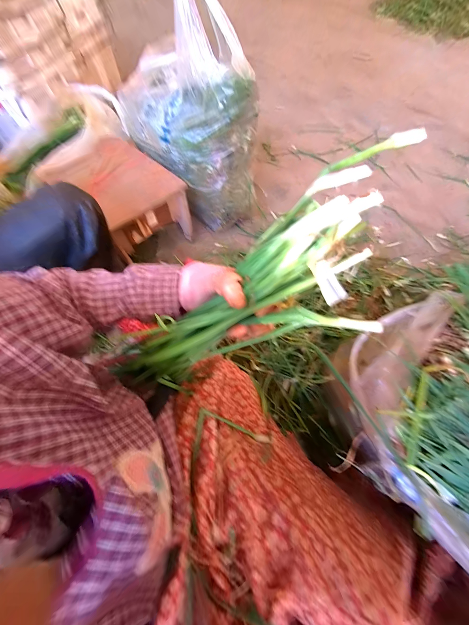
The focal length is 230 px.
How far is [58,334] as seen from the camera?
23.6 cm

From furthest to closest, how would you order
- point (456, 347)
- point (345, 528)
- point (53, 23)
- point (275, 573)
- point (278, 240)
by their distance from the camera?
1. point (53, 23)
2. point (456, 347)
3. point (345, 528)
4. point (275, 573)
5. point (278, 240)

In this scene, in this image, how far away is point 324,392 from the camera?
2.194ft

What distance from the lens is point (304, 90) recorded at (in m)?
1.611

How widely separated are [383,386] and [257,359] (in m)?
0.334

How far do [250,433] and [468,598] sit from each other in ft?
1.713

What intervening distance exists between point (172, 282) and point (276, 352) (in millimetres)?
419

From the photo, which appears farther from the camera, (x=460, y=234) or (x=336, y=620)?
(x=460, y=234)

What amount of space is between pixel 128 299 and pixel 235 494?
30.4 cm

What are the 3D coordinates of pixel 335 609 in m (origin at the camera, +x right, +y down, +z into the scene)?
(0.108, 0.316, 0.243)

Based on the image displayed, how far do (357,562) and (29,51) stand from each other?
170.8 centimetres

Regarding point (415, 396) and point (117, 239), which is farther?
point (117, 239)

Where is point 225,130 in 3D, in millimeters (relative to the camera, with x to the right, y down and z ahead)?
(-28, -554, 693)

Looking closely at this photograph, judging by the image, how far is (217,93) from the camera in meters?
0.606

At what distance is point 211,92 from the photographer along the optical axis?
0.617 meters

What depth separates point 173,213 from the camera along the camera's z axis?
32.04 inches

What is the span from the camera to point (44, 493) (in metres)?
0.181

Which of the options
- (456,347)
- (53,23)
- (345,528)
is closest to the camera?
(345,528)

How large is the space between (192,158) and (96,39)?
1.107m

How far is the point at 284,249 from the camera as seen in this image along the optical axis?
222 millimetres

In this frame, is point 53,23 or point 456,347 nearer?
point 456,347

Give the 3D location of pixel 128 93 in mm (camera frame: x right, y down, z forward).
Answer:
(-397, -824, 856)

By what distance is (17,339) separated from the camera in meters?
0.178
